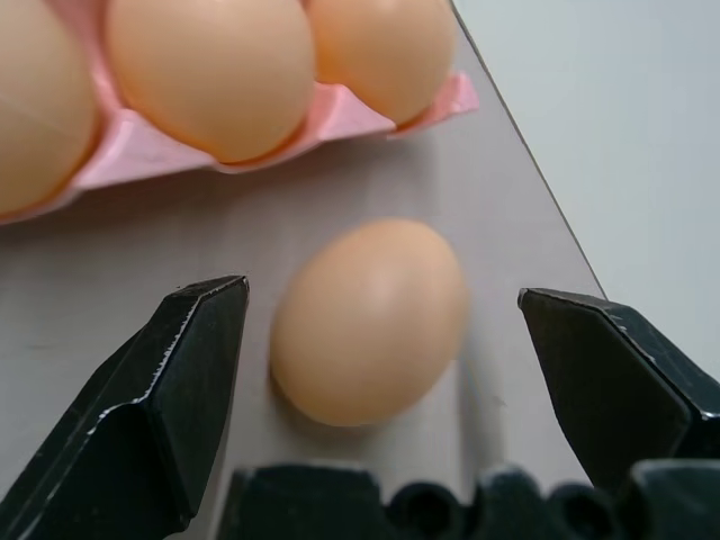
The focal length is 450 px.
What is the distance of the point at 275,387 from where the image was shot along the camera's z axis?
0.334ft

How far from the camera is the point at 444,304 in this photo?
90 mm

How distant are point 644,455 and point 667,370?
0.042ft

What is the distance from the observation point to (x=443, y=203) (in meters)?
0.144

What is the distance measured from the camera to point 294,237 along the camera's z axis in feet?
0.377

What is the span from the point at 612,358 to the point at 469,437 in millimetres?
59

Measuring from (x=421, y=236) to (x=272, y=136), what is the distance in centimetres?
3.7

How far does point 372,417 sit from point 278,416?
0.93 inches

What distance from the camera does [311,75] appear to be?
0.288 ft

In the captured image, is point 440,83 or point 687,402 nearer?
point 687,402

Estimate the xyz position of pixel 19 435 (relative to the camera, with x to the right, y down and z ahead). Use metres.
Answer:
(-0.061, 0.030, 0.080)

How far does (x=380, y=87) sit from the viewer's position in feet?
0.328

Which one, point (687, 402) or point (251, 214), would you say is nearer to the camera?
point (687, 402)

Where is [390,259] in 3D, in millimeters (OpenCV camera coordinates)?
(7, -2, 89)

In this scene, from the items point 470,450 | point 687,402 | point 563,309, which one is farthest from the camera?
point 470,450

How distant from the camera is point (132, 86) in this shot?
0.077 metres

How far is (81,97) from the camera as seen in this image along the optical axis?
6.9cm

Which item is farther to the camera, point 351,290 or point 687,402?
point 351,290

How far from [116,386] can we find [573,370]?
0.075 metres

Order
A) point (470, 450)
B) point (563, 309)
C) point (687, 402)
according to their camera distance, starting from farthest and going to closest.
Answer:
point (470, 450) → point (563, 309) → point (687, 402)

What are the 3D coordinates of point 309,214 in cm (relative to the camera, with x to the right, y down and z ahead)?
(-1.2, -1.5, 11.9)

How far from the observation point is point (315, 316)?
0.288 feet

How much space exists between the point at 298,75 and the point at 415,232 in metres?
0.039
